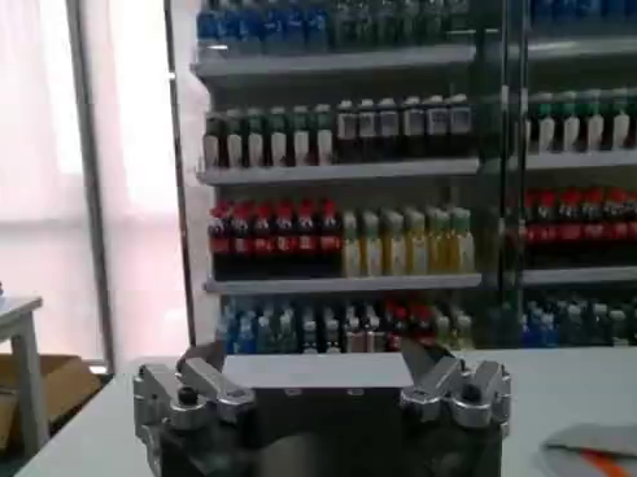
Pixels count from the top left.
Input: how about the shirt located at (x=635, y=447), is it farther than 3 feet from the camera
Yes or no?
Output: No
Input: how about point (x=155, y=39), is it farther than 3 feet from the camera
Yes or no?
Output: Yes
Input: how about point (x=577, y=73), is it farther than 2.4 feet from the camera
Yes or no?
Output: Yes
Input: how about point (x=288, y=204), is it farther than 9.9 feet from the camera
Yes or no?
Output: No
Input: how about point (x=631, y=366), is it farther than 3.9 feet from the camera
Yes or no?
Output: No
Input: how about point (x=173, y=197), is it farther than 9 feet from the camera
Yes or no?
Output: No
